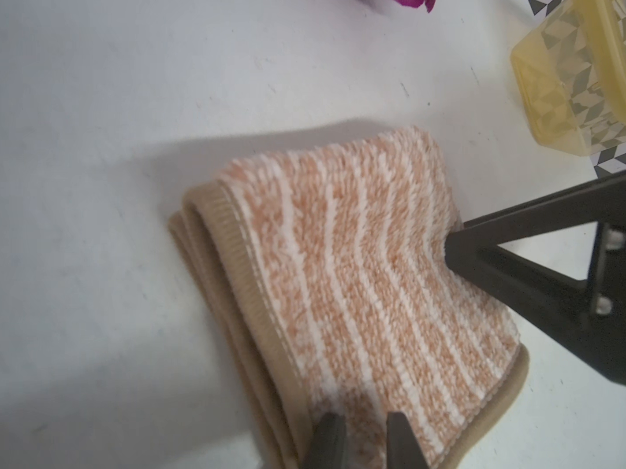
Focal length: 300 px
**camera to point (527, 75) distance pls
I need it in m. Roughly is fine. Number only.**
0.27

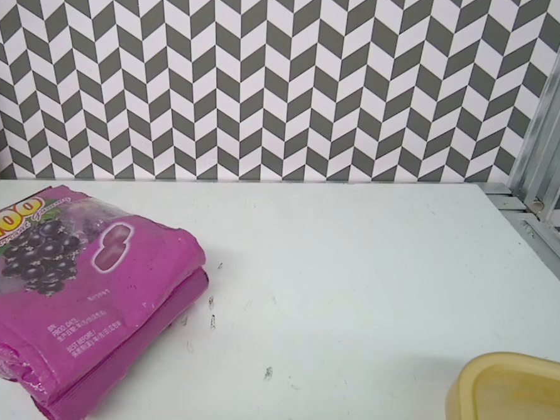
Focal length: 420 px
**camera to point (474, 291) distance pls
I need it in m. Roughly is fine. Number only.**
0.36

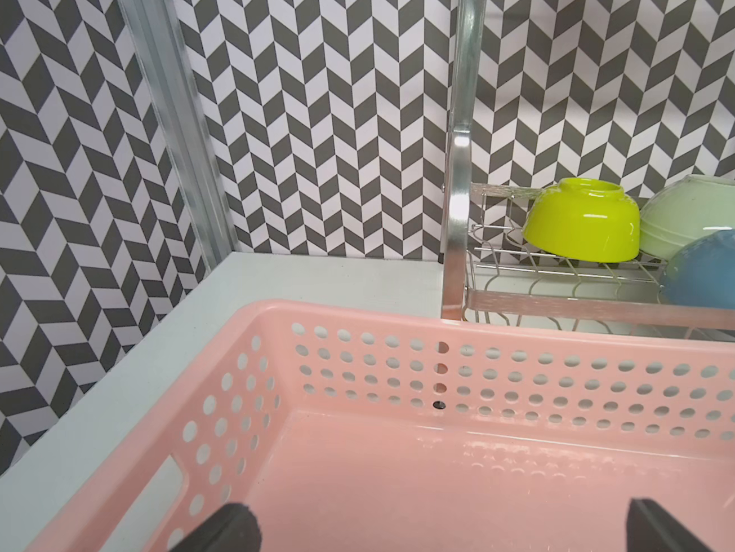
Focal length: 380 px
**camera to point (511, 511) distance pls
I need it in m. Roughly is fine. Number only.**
0.21

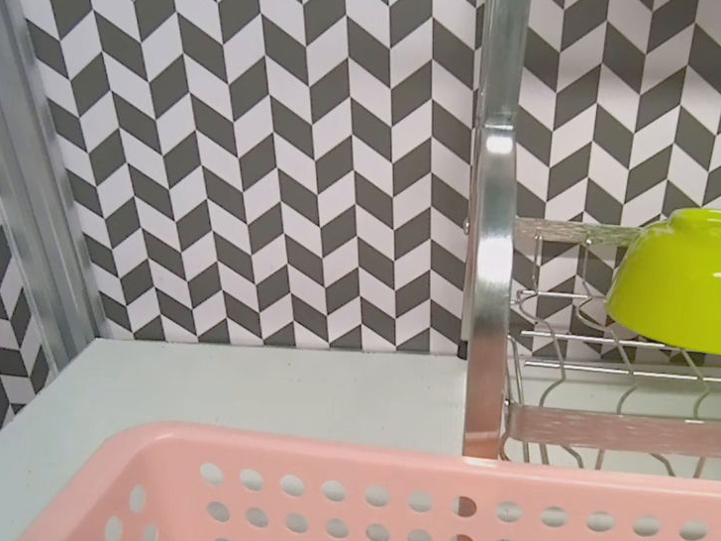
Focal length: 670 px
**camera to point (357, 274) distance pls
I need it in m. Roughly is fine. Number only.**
0.48

